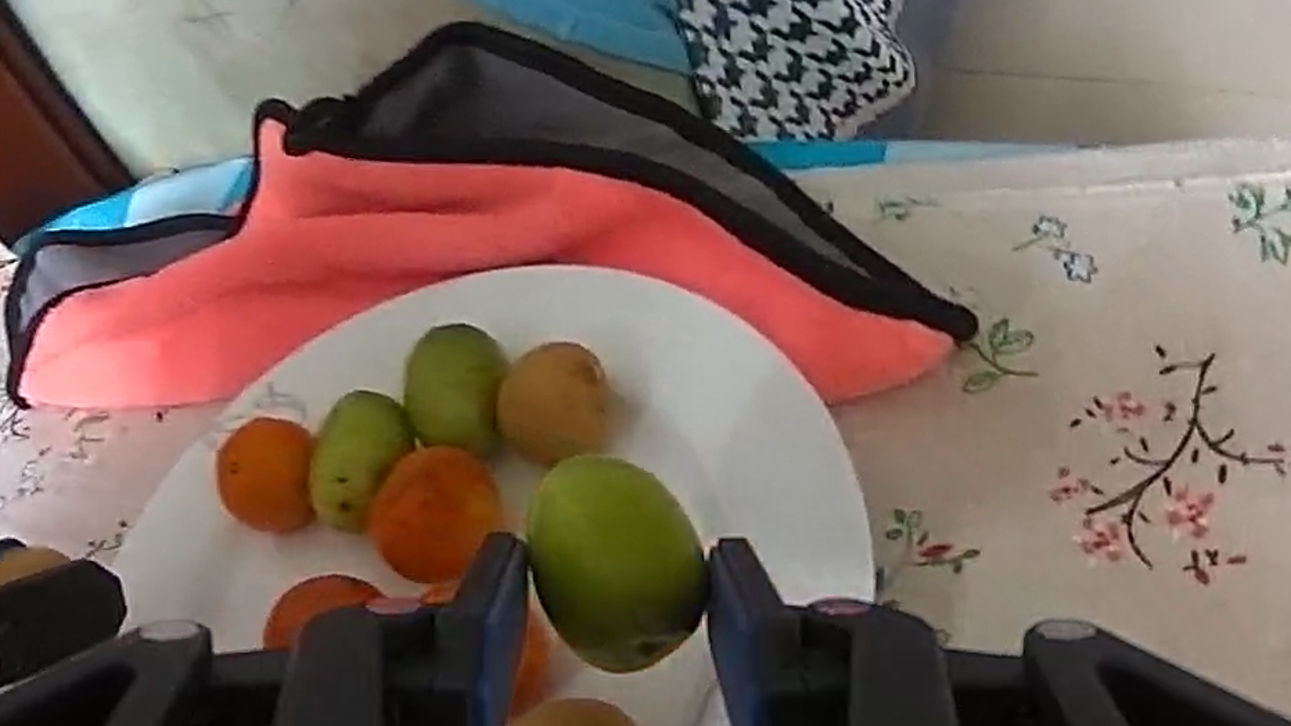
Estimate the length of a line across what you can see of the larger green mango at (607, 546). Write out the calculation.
Real size ≈ 3.0 cm
Edges: (565, 461), (663, 656)
Size in the image = √((663 - 565)² + (656 - 461)²) = 218 px
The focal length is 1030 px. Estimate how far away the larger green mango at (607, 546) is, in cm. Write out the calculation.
Depth = focal length × real size / size in the image = 1030 × 3.0 / 218 = 14.2 cm
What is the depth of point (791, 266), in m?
0.24
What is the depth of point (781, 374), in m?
0.23
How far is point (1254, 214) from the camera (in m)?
0.22
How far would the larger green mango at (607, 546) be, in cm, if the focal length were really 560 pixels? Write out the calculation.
Depth = focal length × real size / size in the image = 560 × 3.0 / 218 = 7.7 cm
